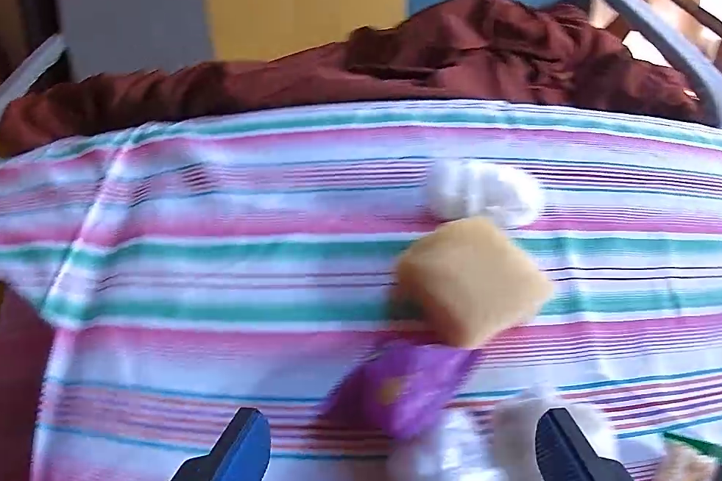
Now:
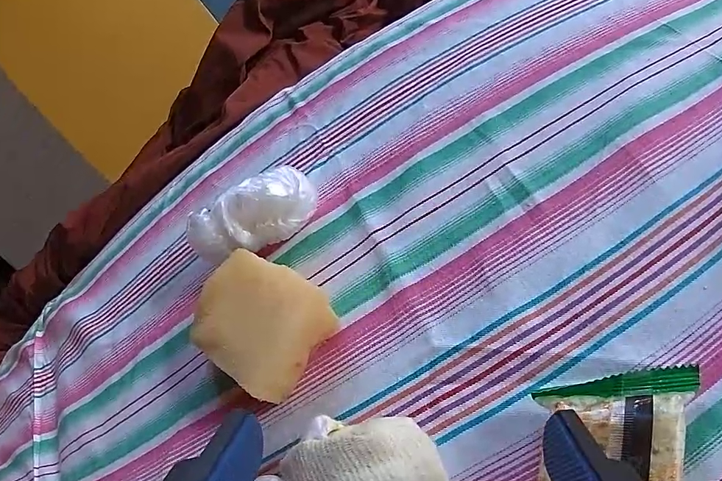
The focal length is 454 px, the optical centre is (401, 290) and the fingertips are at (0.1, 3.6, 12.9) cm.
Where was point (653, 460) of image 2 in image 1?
out of view
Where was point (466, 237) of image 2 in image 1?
[635, 311]
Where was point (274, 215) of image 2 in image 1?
[506, 206]
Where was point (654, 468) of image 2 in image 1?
out of view
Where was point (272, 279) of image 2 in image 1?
[517, 258]
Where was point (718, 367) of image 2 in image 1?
out of view
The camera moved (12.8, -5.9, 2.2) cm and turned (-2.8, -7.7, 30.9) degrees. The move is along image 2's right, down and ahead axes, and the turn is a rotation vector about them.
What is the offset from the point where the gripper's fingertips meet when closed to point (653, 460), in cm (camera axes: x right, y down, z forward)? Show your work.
Same point in image 1: out of view, so can't triangulate
Depth by eye ≈ 11.8 cm
Right of the camera ≈ 7.9 cm
Down from the camera ≈ 5.3 cm
Offset = (right, down, depth) - fingertips = (7.9, 5.3, 11.8) - (0.1, 3.6, 12.9) = (7.8, 1.7, -1.1) cm
Between the fingers? no
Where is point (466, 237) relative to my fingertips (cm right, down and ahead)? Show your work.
Same point in image 1: (635, 311)
Lens distortion: too large to triangulate
Depth by eye ≈ 20.8 cm
Right of the camera = (x - centre x) * depth / focal length = (466 - 401) * 20.8 / 454 = 3.0 cm
Down from the camera = (y - centre y) * depth / focal length = (237 - 290) * 20.8 / 454 = -2.4 cm
Offset = (right, down, depth) - fingertips = (3.0, -2.4, 20.8) - (0.1, 3.6, 12.9) = (2.9, -6.0, 7.9) cm
Between the fingers? no
